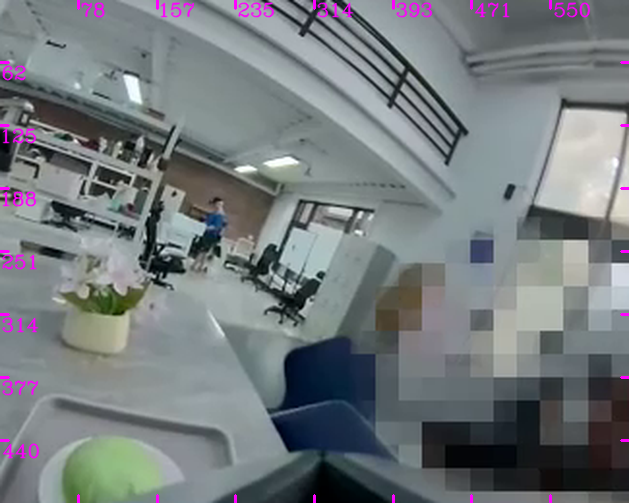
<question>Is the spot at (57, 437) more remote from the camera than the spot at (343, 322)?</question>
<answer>no</answer>
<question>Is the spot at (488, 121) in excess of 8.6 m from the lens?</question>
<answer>no</answer>
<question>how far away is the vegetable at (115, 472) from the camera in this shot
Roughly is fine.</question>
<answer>Close to 0.2 m.</answer>
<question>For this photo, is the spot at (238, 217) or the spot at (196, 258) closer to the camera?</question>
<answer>The spot at (196, 258) is nearer the lens.</answer>
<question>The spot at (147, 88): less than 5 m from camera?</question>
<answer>yes</answer>
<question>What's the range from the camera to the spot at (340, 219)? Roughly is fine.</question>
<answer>5.7 m from the camera.</answer>
